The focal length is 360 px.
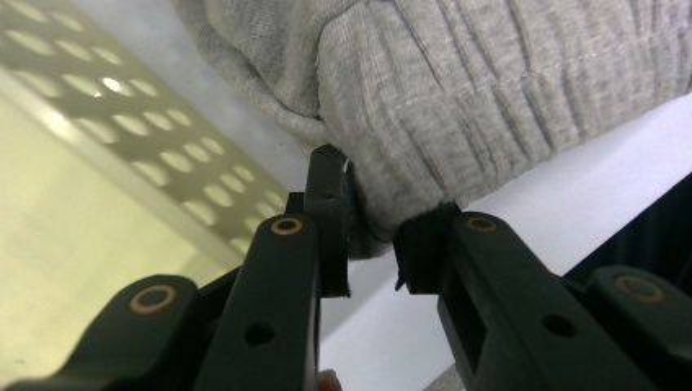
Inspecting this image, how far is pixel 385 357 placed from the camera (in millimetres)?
187

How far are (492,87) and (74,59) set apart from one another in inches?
4.56

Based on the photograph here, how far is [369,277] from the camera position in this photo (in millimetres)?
175

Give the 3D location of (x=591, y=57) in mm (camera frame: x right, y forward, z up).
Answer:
(59, 84, 33)

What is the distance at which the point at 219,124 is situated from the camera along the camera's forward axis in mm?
152

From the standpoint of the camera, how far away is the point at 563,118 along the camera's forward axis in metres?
0.086

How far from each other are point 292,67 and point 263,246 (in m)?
0.058

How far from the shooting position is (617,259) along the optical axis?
24.3 cm

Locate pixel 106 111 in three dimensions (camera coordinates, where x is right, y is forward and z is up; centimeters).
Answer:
(-6.4, 9.3, 2.2)

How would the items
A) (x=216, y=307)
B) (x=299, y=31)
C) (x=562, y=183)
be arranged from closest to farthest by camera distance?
1. (x=216, y=307)
2. (x=299, y=31)
3. (x=562, y=183)

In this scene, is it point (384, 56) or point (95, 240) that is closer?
point (384, 56)

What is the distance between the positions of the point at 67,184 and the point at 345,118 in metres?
0.140

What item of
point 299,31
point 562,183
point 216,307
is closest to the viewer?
point 216,307

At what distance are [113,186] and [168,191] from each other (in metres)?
0.093

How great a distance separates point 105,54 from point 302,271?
0.113 meters

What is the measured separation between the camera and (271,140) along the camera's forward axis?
0.508ft

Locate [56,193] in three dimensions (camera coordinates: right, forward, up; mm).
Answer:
(-130, 157, 1)

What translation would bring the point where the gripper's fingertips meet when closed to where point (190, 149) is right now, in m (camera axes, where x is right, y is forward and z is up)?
(-0.056, 0.008, 0.011)

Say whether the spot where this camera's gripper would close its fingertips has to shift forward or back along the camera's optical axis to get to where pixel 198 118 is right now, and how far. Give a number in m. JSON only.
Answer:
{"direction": "forward", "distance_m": 0.037}

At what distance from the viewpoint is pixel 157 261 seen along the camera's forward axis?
0.168 m

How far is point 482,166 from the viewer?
8.6cm

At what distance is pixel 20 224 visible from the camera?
161 mm

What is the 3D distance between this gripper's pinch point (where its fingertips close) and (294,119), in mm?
30

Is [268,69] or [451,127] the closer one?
[451,127]

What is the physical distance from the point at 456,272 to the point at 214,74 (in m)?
0.123

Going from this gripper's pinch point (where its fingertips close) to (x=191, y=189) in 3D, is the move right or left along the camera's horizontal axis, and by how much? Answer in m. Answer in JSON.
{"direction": "left", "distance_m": 0.047}
